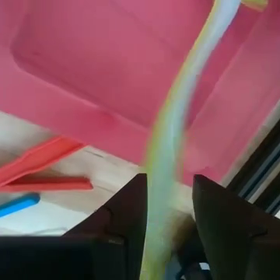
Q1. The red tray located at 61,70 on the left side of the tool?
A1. Yes.

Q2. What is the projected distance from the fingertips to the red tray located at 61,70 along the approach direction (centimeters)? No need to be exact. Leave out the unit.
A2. 11

